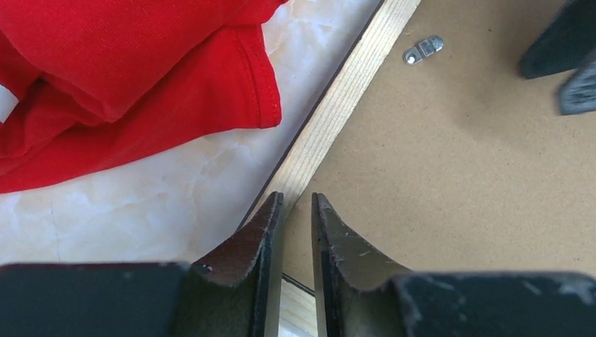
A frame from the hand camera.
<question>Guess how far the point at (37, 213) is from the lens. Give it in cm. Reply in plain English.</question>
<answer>Somewhere near 15.6 cm.</answer>
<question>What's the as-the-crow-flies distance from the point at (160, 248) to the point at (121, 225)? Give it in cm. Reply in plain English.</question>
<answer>I get 2.1 cm.</answer>
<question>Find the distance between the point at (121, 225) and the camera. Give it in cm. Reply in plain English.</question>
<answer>Looks like 16.2 cm.</answer>
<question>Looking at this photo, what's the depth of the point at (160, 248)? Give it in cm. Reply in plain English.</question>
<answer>About 16.5 cm.</answer>
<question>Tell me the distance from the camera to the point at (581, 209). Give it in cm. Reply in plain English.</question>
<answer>19.0 cm or so.</answer>
